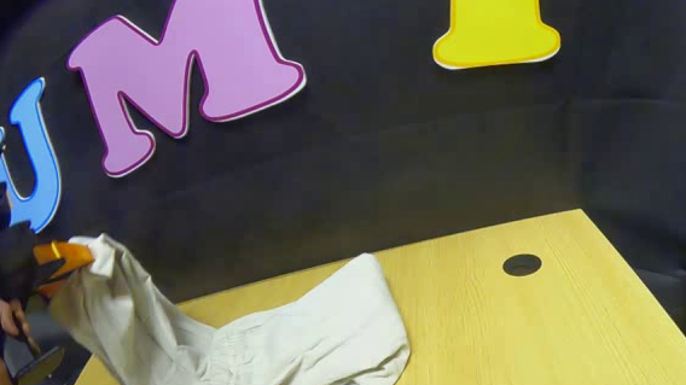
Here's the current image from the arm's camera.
Point column 448, row 194 to point column 553, row 254, how far, in inches? A rough figure will do.

8 inches.

Tell me the distance from the camera to point column 349, row 181. (in inches) A rough figure will do.

23 inches.

Can you tell how far point column 532, row 354 is from the camera, in inches? A rough figure will do.

13 inches.

